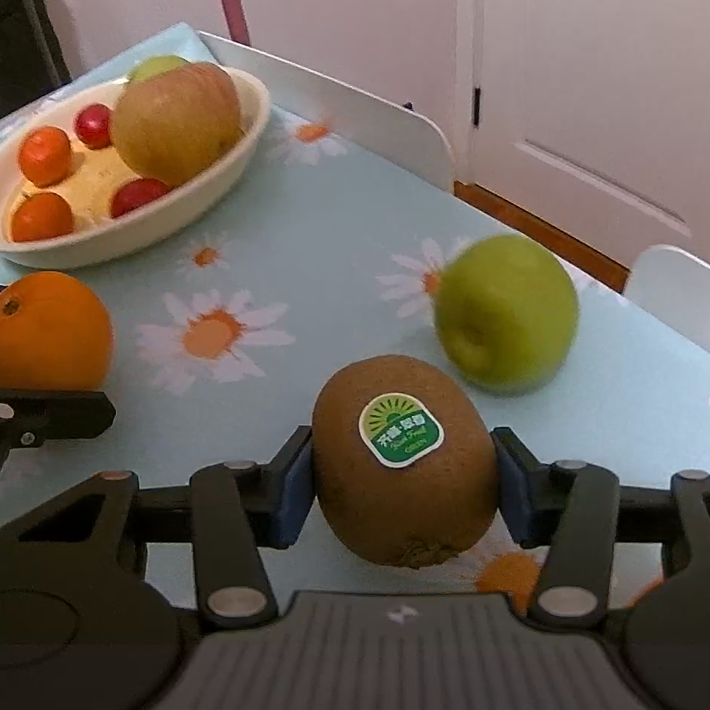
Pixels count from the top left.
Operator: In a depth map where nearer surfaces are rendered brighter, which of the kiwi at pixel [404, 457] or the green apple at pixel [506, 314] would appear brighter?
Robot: the kiwi
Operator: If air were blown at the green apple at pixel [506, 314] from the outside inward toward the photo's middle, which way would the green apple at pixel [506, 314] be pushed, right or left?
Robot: left
